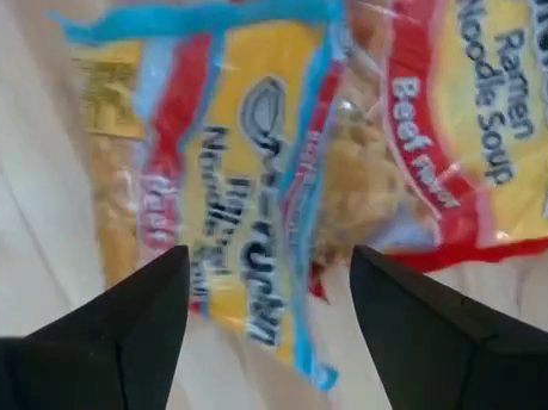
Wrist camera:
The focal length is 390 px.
- If a scanner swept across the photo starting from its right edge, which would it reach first, the red-banded beef packet at (496,136) or the blue-banded packet at (244,185)?
- The red-banded beef packet
- If the aim is to nudge the blue-banded packet at (244,185) so it ends up nearer the red-banded beef packet at (496,136), should the gripper contact the blue-banded packet at (244,185) on its left or right side from the camera's perspective?
- Left
